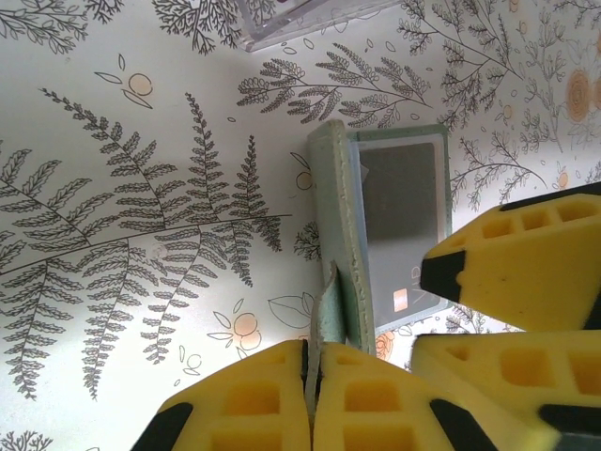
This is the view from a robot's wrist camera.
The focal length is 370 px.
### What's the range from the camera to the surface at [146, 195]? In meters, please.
Approx. 0.129 m.

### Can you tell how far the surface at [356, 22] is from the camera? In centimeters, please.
Approx. 16.7 cm.

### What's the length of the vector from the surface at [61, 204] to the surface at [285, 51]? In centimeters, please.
Approx. 10.1 cm.

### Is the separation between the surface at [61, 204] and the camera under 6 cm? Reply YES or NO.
NO.

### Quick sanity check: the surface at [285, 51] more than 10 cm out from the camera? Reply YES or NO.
YES.

